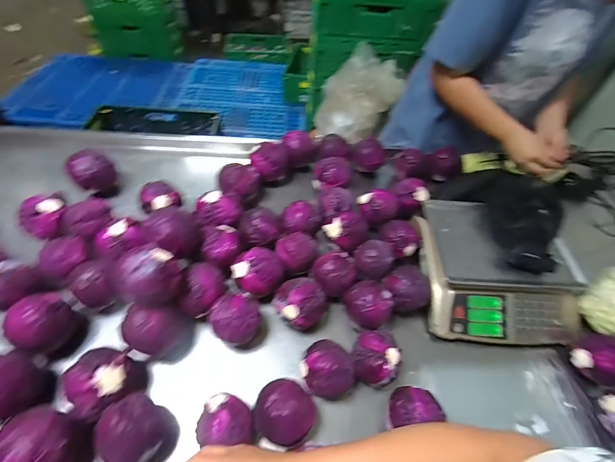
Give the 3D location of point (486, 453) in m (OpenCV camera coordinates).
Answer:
(0.183, 0.228, 0.314)

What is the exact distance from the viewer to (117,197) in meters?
0.829

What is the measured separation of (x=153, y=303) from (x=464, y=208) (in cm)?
67.7

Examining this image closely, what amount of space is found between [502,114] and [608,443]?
0.637 metres

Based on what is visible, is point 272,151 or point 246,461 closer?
point 246,461

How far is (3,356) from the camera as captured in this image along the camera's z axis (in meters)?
0.503

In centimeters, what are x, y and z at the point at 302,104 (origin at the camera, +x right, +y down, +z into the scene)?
(-2.6, -71.8, 173.6)

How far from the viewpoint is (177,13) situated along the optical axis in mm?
2189

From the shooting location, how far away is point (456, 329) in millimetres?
627

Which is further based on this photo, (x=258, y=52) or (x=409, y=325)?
(x=258, y=52)

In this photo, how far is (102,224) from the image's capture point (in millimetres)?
668

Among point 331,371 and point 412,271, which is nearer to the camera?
point 331,371

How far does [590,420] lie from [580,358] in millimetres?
99

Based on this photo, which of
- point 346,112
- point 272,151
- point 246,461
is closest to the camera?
point 246,461

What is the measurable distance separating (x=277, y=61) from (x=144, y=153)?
145.8cm

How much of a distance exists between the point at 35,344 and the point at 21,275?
136 mm

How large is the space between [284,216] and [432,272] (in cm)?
36.0

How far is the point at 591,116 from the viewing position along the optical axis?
881 mm

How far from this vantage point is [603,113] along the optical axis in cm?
85.8

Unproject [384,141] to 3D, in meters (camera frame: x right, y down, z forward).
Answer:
(0.261, -0.303, 1.032)

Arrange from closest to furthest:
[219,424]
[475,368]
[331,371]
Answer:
[219,424] → [331,371] → [475,368]

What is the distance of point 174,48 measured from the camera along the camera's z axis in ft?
6.773

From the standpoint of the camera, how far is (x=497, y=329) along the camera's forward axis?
618 millimetres
